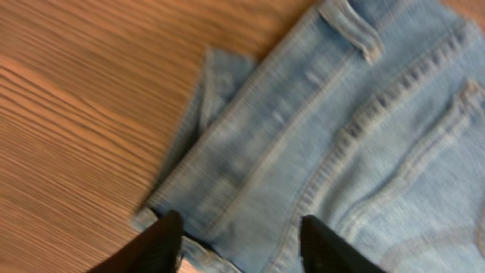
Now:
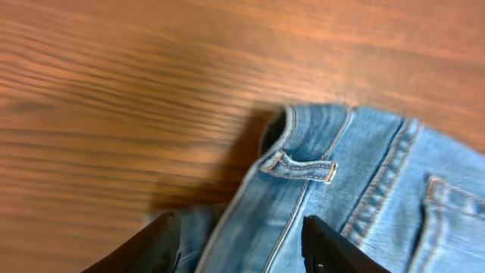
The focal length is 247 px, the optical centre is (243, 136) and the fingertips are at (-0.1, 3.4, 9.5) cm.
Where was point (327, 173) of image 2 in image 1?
[374, 47]
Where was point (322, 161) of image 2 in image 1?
[374, 31]
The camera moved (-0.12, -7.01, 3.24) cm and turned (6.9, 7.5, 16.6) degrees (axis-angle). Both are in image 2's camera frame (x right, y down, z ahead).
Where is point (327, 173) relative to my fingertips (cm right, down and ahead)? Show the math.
Same point in image 1: (374, 47)
Lens distortion: small
Without the rotation = (374, 47) rotated by (-6.9, -7.5, -16.6) degrees = (308, 57)
Disparity in y = 57 - 173 = -116 px
Pixels from centre = 57 - 136 = -79 px
Depth = (focal length * move down - pixels from centre * move ahead) / disparity = (247 * (-7.01) - (-79) * 3.24) / (-116) = (-1731.47 - (-255.96)) / (-116) = -1475.51 / (-116) = 12.7 cm
Right of the camera = (x - centre x) * depth / focal length = (327 - 243) * 12.7 / 247 = 4.3 cm
Down from the camera = (y - centre y) * depth / focal length = (173 - 136) * 12.7 / 247 = 1.9 cm
From the fingertips = (right, down, depth) - fingertips = (4.3, 1.9, 12.7) - (-0.1, 3.4, 9.5) = (4.4, -1.5, 3.2) cm
If I closed now, would that point be between the fingertips? no
